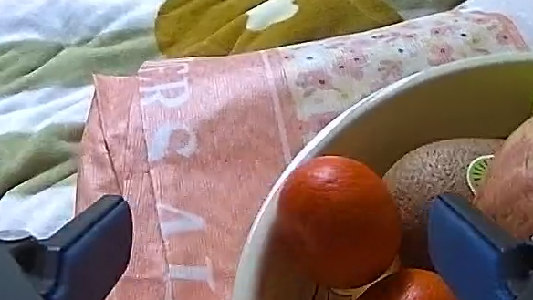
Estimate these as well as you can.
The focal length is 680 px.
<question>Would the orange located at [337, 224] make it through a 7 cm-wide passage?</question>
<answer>Yes.</answer>
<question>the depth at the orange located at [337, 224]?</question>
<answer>Roughly 18.0 cm.</answer>
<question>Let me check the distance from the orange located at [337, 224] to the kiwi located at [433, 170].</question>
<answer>Roughly 3.8 cm.</answer>
